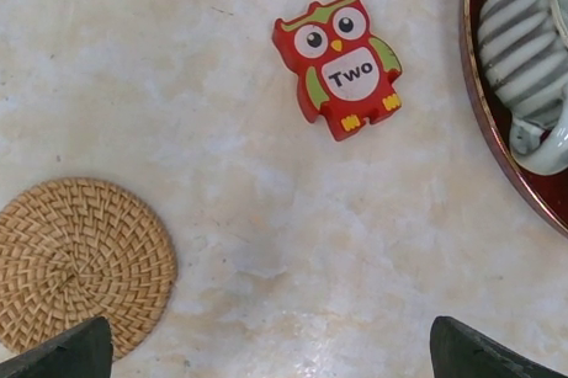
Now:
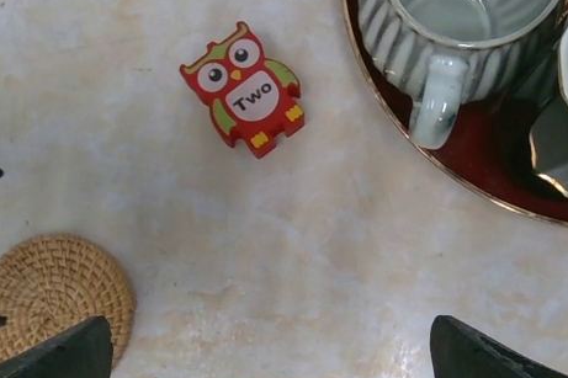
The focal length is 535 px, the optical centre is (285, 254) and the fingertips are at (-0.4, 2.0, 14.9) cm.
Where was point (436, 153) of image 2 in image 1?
[532, 177]
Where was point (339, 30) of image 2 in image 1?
[443, 22]
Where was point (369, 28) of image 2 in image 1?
[502, 34]
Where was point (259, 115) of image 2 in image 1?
[354, 95]
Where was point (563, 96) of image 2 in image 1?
out of view
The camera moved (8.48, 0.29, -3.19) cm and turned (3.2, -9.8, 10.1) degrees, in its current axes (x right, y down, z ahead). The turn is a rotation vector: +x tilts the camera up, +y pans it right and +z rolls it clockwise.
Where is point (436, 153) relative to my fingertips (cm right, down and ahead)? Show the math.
Same point in image 1: (532, 177)
Lens distortion: small
Without the rotation = (532, 177) rotated by (-3.2, 9.8, -10.1) degrees = (633, 147)
Parallax in x = 633 - 436 = 197 px
Pixels from centre = 633 - 285 = 348 px
Depth = (focal length * move right - pixels from centre * move ahead) / parallax = (535 * 8.48 - 348 * (-3.19)) / 197 = (4536.8 - (-1110.12)) / 197 = 5646.92 / 197 = 28.7 cm
Right of the camera = (x - centre x) * depth / focal length = (436 - 285) * 28.7 / 535 = 8.1 cm
Down from the camera = (y - centre y) * depth / focal length = (153 - 254) * 28.7 / 535 = -5.4 cm
From the fingertips = (right, down, depth) - fingertips = (8.1, -5.4, 28.7) - (-0.4, 2.0, 14.9) = (8.5, -7.4, 13.8) cm
Between the fingers? no
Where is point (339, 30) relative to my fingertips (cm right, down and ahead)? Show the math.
Same point in image 1: (443, 22)
Lens distortion: small
Without the rotation = (443, 22) rotated by (-3.2, 9.8, -10.1) degrees = (499, 11)
Parallax in x = 499 - 339 = 160 px
Pixels from centre = 499 - 285 = 214 px
Depth = (focal length * move right - pixels from centre * move ahead) / parallax = (535 * 8.48 - 214 * (-3.19)) / 160 = (4536.8 - (-682.66)) / 160 = 5219.46 / 160 = 32.6 cm
Right of the camera ≈ 3.3 cm
Down from the camera ≈ -13.8 cm
From the fingertips = (right, down, depth) - fingertips = (3.3, -13.8, 32.6) - (-0.4, 2.0, 14.9) = (3.7, -15.8, 17.7) cm
Between the fingers? no
